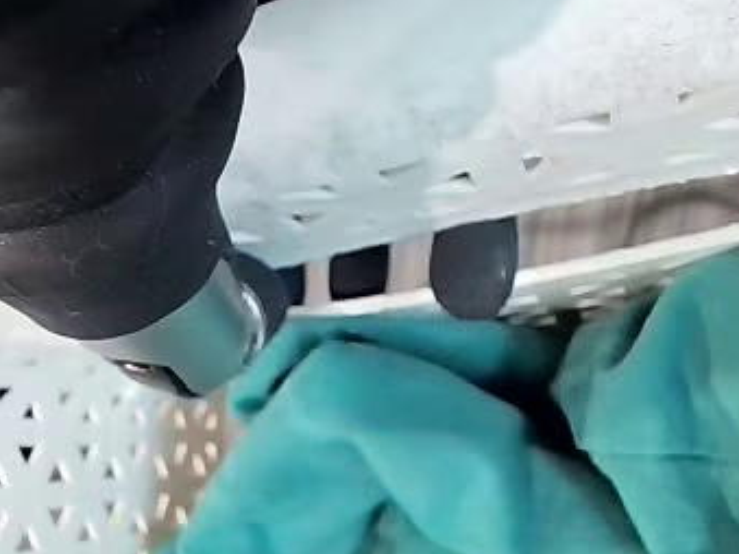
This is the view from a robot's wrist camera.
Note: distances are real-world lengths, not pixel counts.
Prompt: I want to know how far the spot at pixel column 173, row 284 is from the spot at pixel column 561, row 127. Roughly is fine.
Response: 2 inches

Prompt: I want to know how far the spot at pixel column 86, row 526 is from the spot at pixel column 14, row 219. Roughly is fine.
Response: 6 inches

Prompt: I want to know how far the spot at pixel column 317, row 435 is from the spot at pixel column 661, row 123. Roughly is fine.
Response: 4 inches

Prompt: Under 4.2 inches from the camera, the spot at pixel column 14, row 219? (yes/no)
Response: yes

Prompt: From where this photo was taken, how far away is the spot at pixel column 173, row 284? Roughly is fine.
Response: 3 inches

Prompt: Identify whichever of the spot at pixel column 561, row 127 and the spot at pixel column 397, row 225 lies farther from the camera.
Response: the spot at pixel column 397, row 225

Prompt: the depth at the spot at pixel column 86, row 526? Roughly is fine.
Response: 8 inches

